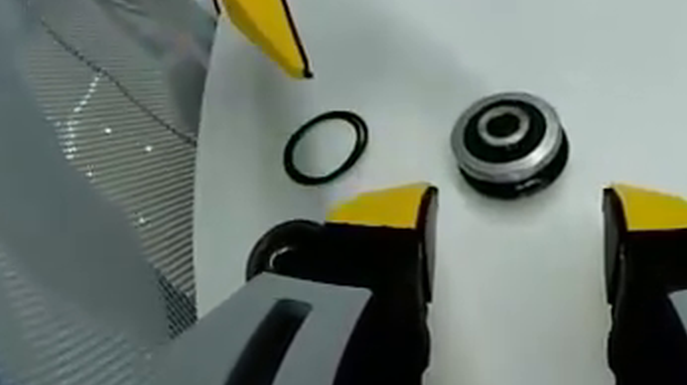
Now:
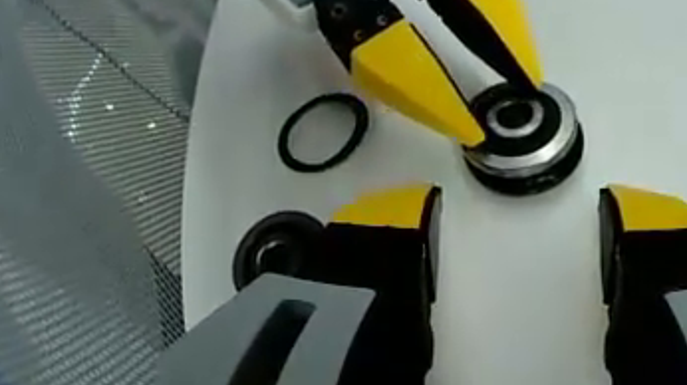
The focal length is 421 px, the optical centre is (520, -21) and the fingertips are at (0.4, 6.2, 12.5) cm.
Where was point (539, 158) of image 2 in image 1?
[526, 163]
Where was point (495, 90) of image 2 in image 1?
[484, 102]
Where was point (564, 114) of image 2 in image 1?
[549, 122]
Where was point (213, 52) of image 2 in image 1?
[216, 71]
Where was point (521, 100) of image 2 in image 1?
[508, 110]
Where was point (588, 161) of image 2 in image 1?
[572, 167]
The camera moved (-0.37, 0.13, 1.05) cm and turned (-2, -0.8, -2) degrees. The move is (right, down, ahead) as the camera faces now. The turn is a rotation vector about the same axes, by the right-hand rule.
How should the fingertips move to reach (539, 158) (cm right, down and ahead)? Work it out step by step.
Match in image 1: (526, 163)
Lens distortion: too large to triangulate
Estimated depth ≈ 12.4 cm
Right of the camera ≈ 0.6 cm
Down from the camera ≈ 5.6 cm
Offset = (right, down, depth) - fingertips = (0.6, 5.6, 12.4) - (0.4, 6.2, 12.5) = (0.2, -0.6, -0.1) cm
Is that point where the fingertips would close? yes
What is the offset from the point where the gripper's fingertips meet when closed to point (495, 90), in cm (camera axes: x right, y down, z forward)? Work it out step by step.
Match in image 1: (484, 102)
Lens distortion: small
Without the rotation = (484, 102) rotated by (2, 0.8, 2) degrees = (486, 85)
Parallax in x = 486 - 495 = -9 px, too small to triangulate
Estimated depth ≈ 15.0 cm
Right of the camera = (x - centre x) · depth / focal length = (495 - 520) · 15.0 / 421 = -0.9 cm
Down from the camera = (y - centre y) · depth / focal length = (90 - (-21)) · 15.0 / 421 = 4.0 cm
Offset = (right, down, depth) - fingertips = (-0.9, 4.0, 15.0) - (0.4, 6.2, 12.5) = (-1.3, -2.2, 2.5) cm
Is that point where the fingertips would close? no
